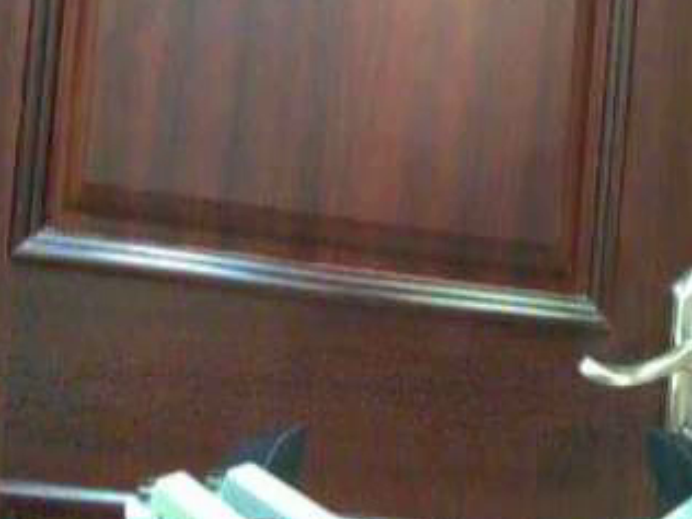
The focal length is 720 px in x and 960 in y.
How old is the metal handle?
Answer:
I can't tell the handle's age from a photo.
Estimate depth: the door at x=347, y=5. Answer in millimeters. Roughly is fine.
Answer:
533 millimetres
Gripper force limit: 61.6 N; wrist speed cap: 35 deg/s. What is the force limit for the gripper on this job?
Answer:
61.6 N
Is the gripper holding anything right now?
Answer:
Nothing that I can see.
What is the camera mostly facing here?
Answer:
It's facing a dark reddish-brown wooden panelled surface with a metal handle on the right.
